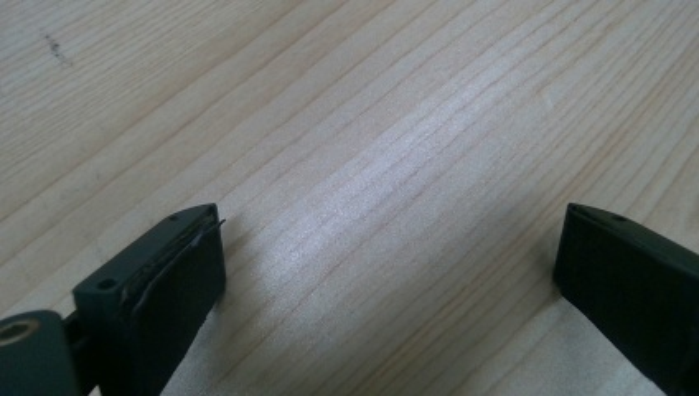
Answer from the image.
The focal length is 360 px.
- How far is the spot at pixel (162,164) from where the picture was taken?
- 108 millimetres
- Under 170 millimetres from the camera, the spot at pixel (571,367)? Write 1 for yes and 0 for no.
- 1
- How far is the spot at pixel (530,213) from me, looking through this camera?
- 102 millimetres
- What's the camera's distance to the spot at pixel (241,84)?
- 114 millimetres
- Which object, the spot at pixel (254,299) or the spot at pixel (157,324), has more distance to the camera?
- the spot at pixel (254,299)
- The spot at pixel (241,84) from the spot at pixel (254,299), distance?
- 67 millimetres
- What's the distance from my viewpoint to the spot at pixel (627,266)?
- 65 millimetres
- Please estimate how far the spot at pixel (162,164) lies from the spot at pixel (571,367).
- 128 millimetres
